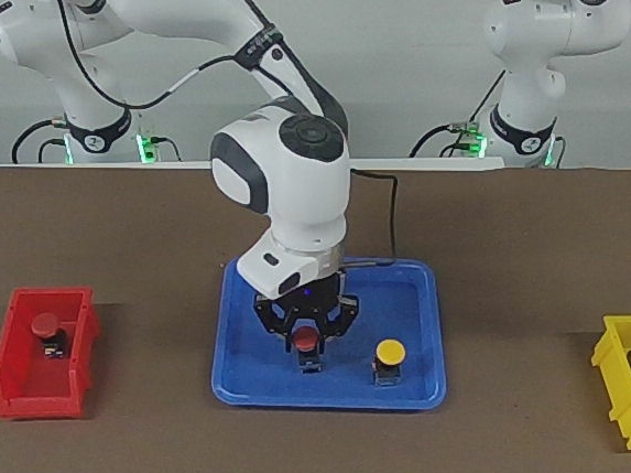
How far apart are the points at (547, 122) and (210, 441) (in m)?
0.873
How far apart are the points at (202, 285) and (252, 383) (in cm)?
19.6
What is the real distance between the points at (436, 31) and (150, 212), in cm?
98.2
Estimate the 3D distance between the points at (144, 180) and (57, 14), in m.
0.296
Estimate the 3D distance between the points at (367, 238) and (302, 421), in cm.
35.4
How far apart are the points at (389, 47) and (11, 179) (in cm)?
102.9
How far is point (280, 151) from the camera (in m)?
0.696
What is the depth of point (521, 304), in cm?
107.3
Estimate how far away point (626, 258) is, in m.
1.131
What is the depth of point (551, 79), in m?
1.208
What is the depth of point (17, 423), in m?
0.938
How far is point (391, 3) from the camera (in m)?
1.662
